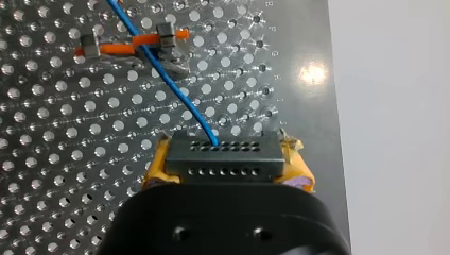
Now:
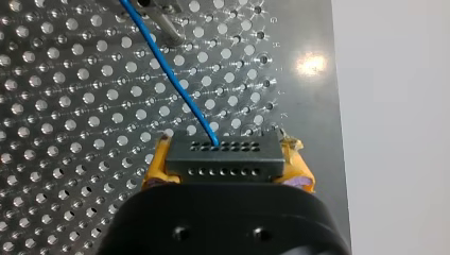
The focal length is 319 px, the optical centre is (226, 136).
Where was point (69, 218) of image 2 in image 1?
[70, 225]
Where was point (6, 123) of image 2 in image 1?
[9, 131]
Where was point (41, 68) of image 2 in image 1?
[44, 77]
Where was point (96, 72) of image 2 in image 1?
[97, 81]
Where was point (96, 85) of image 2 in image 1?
[97, 93]
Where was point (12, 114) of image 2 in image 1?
[14, 122]
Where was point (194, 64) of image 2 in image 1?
[194, 72]
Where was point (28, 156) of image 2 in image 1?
[29, 164]
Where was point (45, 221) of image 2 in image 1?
[45, 229]
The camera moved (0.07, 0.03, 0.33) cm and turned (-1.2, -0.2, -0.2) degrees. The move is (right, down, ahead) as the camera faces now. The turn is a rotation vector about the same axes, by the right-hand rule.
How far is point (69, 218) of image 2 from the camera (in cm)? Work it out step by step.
Match in image 1: (70, 225)
Lens distortion: small
Without the rotation = (70, 225) rotated by (1.2, 0.2, 0.2) degrees = (72, 217)
Shift in x = 72 - 69 = 3 px, too small to triangulate
Depth by eye ≈ 31.9 cm
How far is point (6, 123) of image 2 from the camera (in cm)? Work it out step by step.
Match in image 1: (9, 131)
Lens distortion: small
Without the rotation = (9, 131) rotated by (1.2, 0.2, 0.2) degrees = (11, 124)
Shift in x = 11 - 6 = 5 px, too small to triangulate
Depth by eye ≈ 28.0 cm
